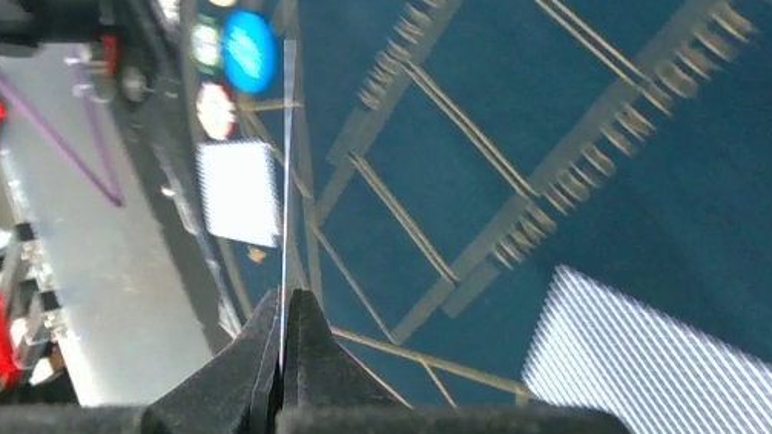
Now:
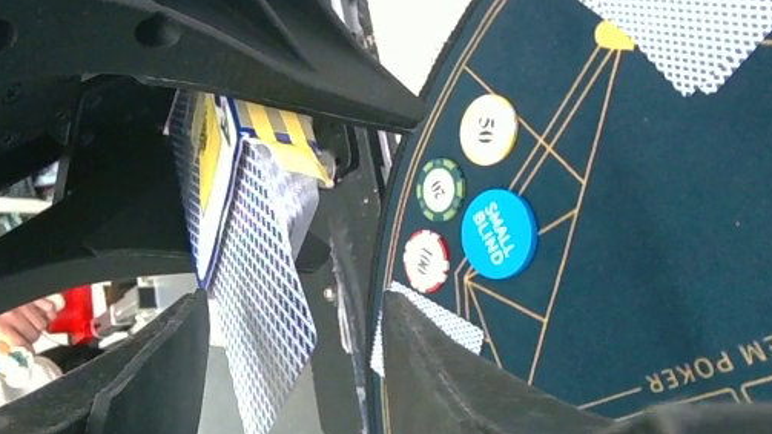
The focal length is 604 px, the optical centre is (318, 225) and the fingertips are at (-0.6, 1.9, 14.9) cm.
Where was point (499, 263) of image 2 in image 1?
[259, 75]
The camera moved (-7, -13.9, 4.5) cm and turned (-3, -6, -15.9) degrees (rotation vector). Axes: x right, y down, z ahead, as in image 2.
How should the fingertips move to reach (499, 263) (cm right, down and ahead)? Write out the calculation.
Same point in image 1: (259, 75)
Lens distortion: small
Corrected for the turn = (259, 75) rotated by (3, 6, 15.9) degrees = (370, 40)
Parallax in y = 40 − 263 = -223 px
Pixels from centre = 40 − 225 = -185 px
Depth = (focal length × move down − pixels from centre × move ahead) / parallax = (604 × (-13.9) − (-185) × 4.5) / (-223) = (-8395.6 − (-832.5)) / (-223) = -7563.1 / (-223) = 33.9 cm
Right of the camera = (x − centre x) × depth / focal length = (499 − 318) × 33.9 / 604 = 10.2 cm
Down from the camera = (y − centre y) × depth / focal length = (263 − 225) × 33.9 / 604 = 2.1 cm
Offset = (right, down, depth) − fingertips = (10.2, 2.1, 33.9) − (-0.6, 1.9, 14.9) = (10.8, 0.2, 19.0) cm
Between the fingers? no
